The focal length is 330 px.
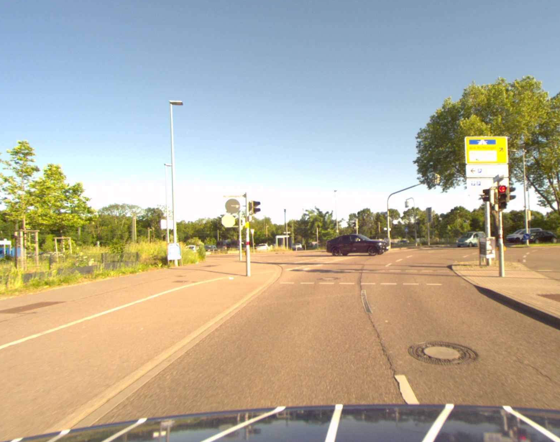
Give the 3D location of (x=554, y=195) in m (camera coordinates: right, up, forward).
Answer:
(40.76, 3.85, 42.16)

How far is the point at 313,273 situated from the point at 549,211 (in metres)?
50.3

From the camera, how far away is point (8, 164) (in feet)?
50.6

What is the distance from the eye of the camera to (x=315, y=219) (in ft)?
169

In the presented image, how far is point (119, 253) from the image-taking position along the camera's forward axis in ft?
70.5

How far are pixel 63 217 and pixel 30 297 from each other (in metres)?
14.4

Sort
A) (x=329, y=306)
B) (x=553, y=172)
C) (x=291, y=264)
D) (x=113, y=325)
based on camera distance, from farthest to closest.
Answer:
(x=553, y=172), (x=291, y=264), (x=329, y=306), (x=113, y=325)

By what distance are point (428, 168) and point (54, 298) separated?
46789mm

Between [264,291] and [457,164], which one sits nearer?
[264,291]

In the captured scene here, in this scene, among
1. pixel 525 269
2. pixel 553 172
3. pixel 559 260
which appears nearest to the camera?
pixel 525 269

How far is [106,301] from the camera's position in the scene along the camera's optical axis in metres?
9.25

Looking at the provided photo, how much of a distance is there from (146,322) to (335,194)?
139 ft

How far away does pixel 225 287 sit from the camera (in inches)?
447

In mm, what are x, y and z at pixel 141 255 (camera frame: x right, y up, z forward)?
(-7428, -2048, 20059)

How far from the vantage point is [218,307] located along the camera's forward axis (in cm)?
834

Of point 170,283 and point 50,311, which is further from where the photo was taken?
point 170,283

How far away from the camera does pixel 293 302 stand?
8.30m

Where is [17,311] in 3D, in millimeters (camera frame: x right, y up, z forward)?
(-5610, -2051, 8322)

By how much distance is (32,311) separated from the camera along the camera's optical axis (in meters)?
8.25

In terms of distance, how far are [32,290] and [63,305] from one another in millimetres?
2715

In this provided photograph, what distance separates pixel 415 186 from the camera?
31.3m

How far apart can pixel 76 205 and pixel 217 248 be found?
30.0m

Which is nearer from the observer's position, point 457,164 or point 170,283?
point 170,283
